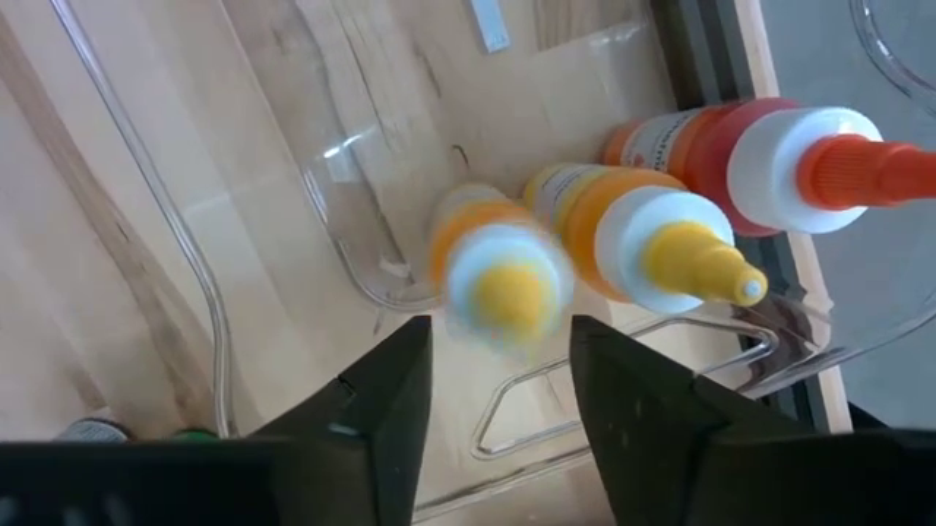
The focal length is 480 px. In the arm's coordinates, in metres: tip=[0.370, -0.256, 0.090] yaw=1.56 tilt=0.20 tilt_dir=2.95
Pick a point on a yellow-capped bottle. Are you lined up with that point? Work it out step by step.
Yellow-capped bottle: at (495, 278)
Going straight down, the gripper lands at: (511, 343)
Gap right in the image ≈ -0.005 m
Gap up in the image ≈ 0.017 m
Image right, in the arm's axes = (cos(yaw), sin(yaw)) = (cos(1.56), sin(1.56)) = (0.011, 1.000)
Image up, in the arm's axes = (-sin(yaw), cos(yaw)) = (-1.000, 0.011)
Move = gap right · image right + gap up · image up = -0.005 · (0.011, 1.000) + 0.017 · (-1.000, 0.011) = (-0.017, -0.005) m
Target = tip + move = (0.370, -0.256) + (-0.017, -0.005) = (0.353, -0.261) m
Length of the move = √((-0.017)² + (-0.005)²) = 0.018 m
Lined up (within 0.02 m)? 0.018 < 0.02, so yes
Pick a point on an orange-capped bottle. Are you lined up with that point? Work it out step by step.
Orange-capped bottle: at (761, 154)
Going straight down, the gripper lands at: (511, 343)
Gap right in the image ≈ 0.054 m
Gap up in the image ≈ 0.043 m
Image right, in the arm's axes = (cos(yaw), sin(yaw)) = (cos(1.56), sin(1.56)) = (0.011, 1.000)
Image up, in the arm's axes = (-sin(yaw), cos(yaw)) = (-1.000, 0.011)
Move = gap right · image right + gap up · image up = 0.054 · (0.011, 1.000) + 0.043 · (-1.000, 0.011) = (-0.042, 0.054) m
Target = tip + move = (0.370, -0.256) + (-0.042, 0.054) = (0.328, -0.202) m
Length of the move = √((-0.042)² + 0.054²) = 0.068 m
Lined up (within 0.02 m)? 0.068 ≥ 0.02, so no
